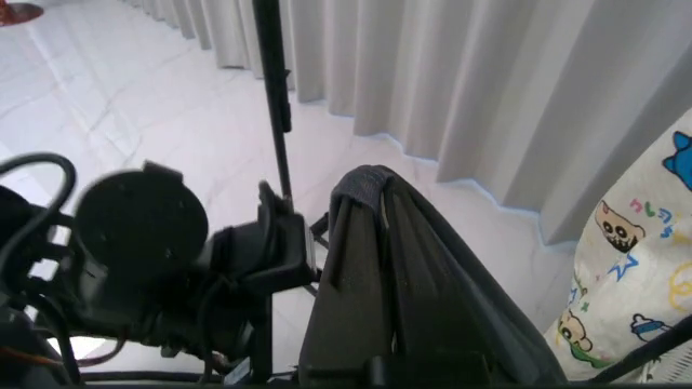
> Report the depth value at pixel (173,70).
[A] 1.87 metres
[B] 1.04 metres
A
> Work out how far pixel (567,242) is from the camera's viewpoint.
[A] 0.53 metres
[B] 0.11 metres
[C] 1.12 metres
[D] 0.25 metres
C
> Which one is closer to the lens, pixel (42,35) or pixel (480,25), in this image?
[A] pixel (42,35)
[B] pixel (480,25)
B
> What's the depth of pixel (558,201) in this frame?
[A] 0.52 metres
[B] 1.08 metres
[C] 2.24 metres
B
